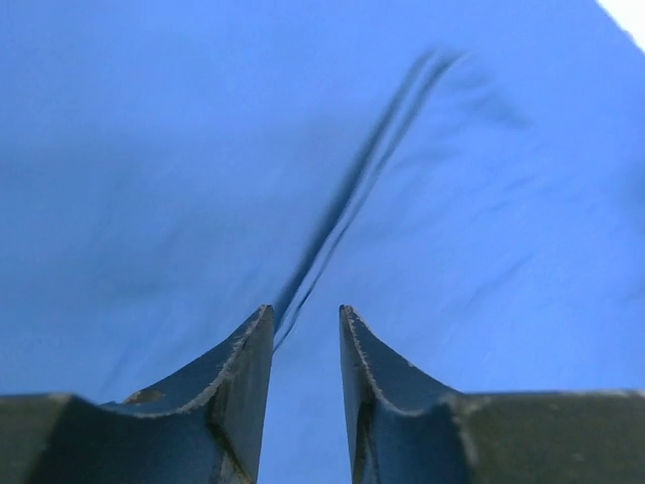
[request] Does the TCP fall short of the drape at (x=152, y=151) after 120 mm along its heading? True or false?
[reply] False
[request] Tell me which way, left or right, the TCP should go for the drape at (x=152, y=151).
[reply] Left
